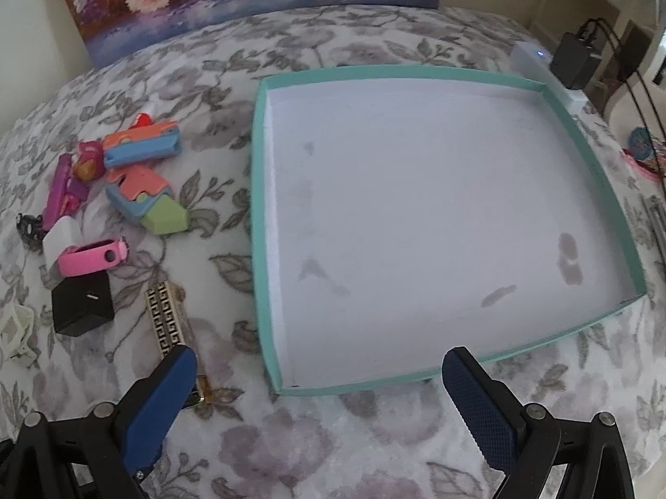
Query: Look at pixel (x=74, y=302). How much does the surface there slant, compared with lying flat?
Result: Approximately 6 deg
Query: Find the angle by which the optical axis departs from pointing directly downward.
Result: Approximately 22 deg
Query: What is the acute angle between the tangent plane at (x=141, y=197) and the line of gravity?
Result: Approximately 84 deg
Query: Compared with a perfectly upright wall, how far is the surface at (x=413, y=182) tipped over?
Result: Approximately 90 deg
